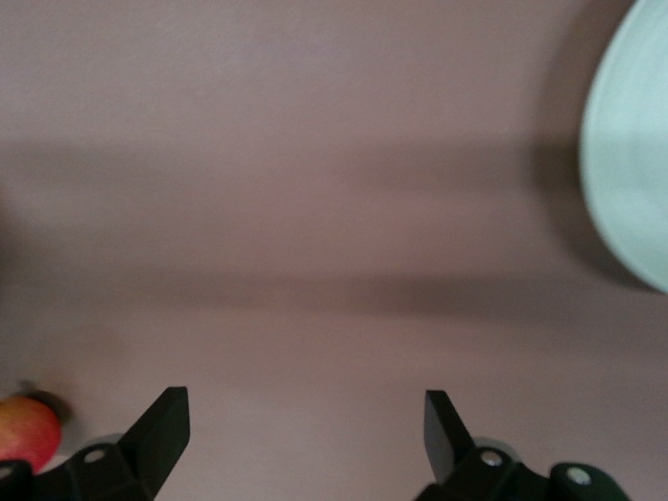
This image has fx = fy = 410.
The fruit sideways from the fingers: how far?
Estimate: 10.0 inches to the left.
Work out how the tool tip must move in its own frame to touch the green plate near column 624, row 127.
Go 7.0 inches to the right, 4.8 inches up and 3.1 inches forward.
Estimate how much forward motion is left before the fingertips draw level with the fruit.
Around 6.8 inches to go.
